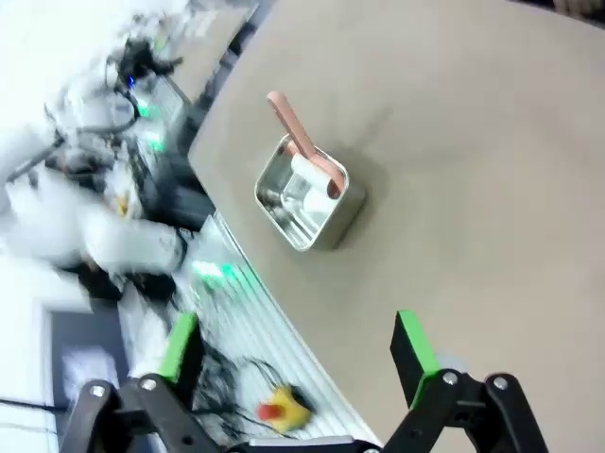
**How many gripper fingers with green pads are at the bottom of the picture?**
There are two gripper fingers with green pads.

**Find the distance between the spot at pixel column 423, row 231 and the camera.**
about 15.5 inches

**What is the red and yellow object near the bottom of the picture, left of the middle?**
An emergency stop button

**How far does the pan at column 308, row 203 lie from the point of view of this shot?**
about 21.9 inches

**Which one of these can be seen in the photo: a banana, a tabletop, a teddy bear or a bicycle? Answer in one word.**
Tabletop

